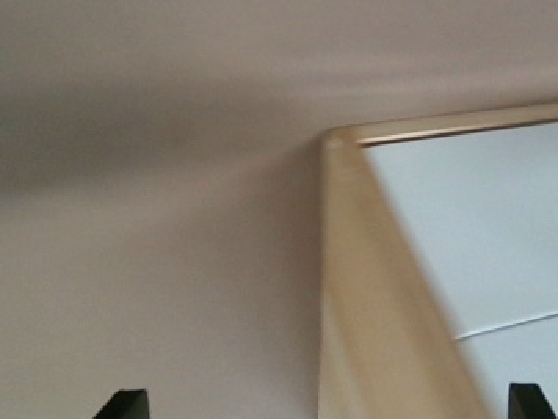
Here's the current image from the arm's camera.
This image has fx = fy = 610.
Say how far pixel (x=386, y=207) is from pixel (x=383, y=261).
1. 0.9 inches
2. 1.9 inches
1
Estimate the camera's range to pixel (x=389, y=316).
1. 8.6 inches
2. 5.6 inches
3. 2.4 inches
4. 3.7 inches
1
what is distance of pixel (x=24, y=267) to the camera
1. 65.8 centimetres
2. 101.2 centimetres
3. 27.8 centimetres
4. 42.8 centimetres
3
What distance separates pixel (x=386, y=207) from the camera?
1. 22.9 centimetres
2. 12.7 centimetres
1
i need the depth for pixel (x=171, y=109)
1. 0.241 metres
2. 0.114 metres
1
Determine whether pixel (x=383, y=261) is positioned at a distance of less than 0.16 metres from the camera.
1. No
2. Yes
1
